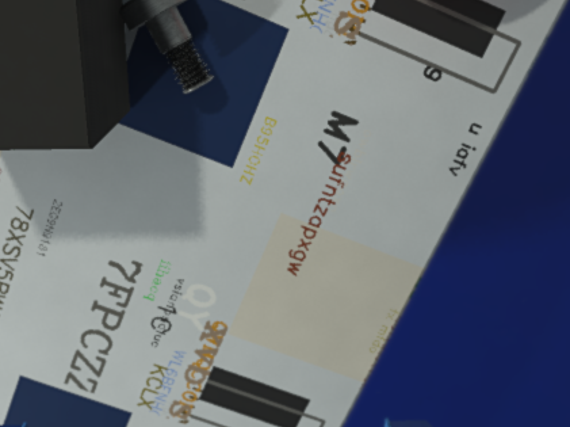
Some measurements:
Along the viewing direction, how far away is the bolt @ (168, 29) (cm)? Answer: 21.4 cm.
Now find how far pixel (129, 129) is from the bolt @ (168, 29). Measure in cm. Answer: 4.3 cm.
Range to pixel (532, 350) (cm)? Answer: 98.4 cm.
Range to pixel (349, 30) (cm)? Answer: 23.5 cm.
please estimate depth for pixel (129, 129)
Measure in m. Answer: 0.239 m.
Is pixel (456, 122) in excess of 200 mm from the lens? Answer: Yes.
